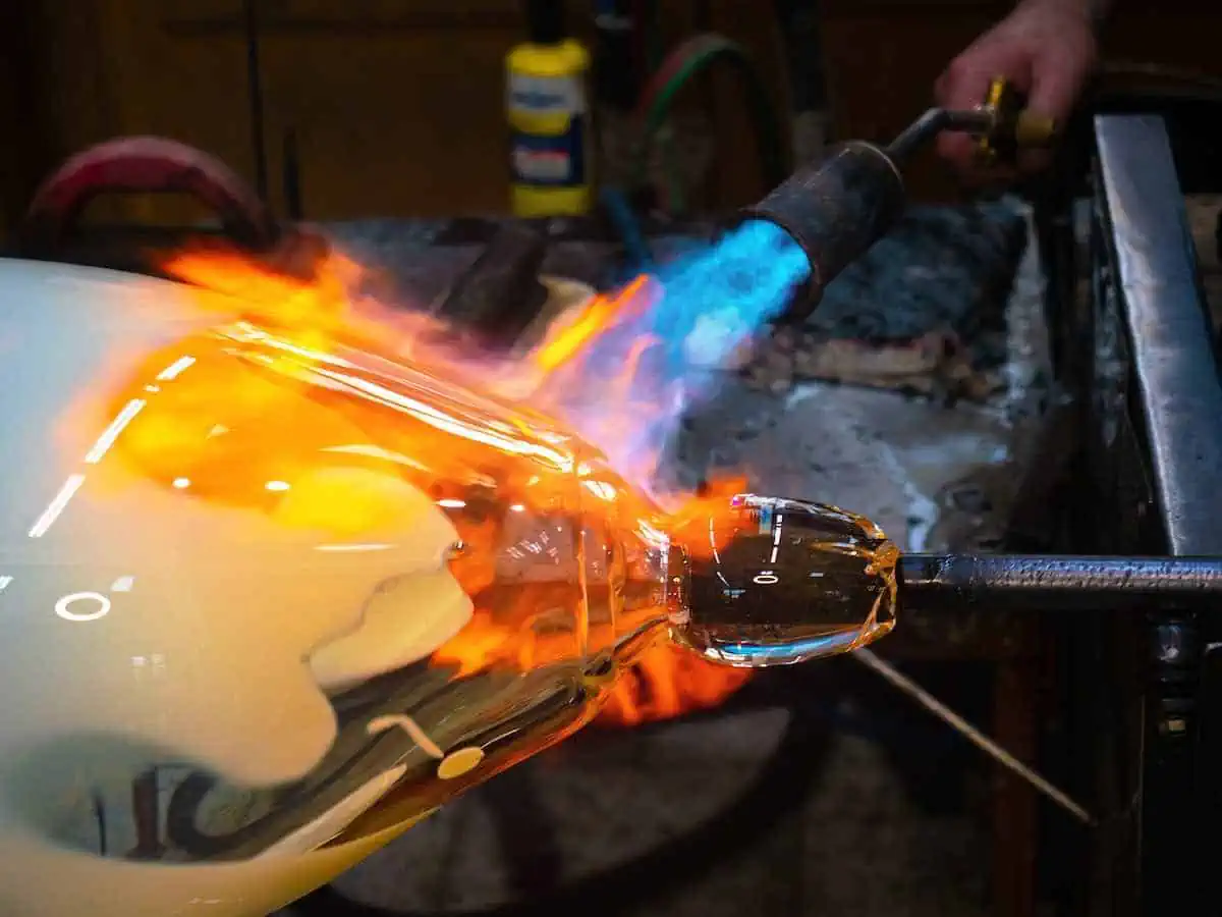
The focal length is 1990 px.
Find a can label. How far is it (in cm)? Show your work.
Position in the image: (548, 129)
Edge pixels: (542, 77), (552, 185)
Size in pixels = sqrt((552 - 542)**2 + (185 - 77)**2) = 108 px
Actual size ~ 10.3 cm
Depth = focal length * actual size / size in pixels = 1990 * 10.3 / 108 = 189.8 cm
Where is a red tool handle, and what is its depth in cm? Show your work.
Position in the image: (147, 178)
Edge pixels: (42, 185), (264, 203)
Size in pixels = sqrt((264 - 42)**2 + (203 - 185)**2) = 223 px
Actual size ~ 18.5 cm
Depth = focal length * actual size / size in pixels = 1990 * 18.5 / 223 = 165.1 cm
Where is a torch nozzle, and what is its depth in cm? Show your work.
Position in the image: (878, 182)
Edge pixels: (789, 233), (1024, 102)
Size in pixels = sqrt((1024 - 789)**2 + (233 - 102)**2) = 269 px
Actual size ~ 16.8 cm
Depth = focal length * actual size / size in pixels = 1990 * 16.8 / 269 = 124.3 cm
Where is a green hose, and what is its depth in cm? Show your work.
Position in the image: (679, 78)
Edge pixels: (642, 94), (781, 124)
Size in pixels = sqrt((781 - 642)**2 + (124 - 94)**2) = 142 px
Actual size ~ 13.1 cm
Depth = focal length * actual size / size in pixels = 1990 * 13.1 / 142 = 183.6 cm
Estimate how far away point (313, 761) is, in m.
0.935
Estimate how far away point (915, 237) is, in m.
1.799
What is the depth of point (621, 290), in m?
1.707
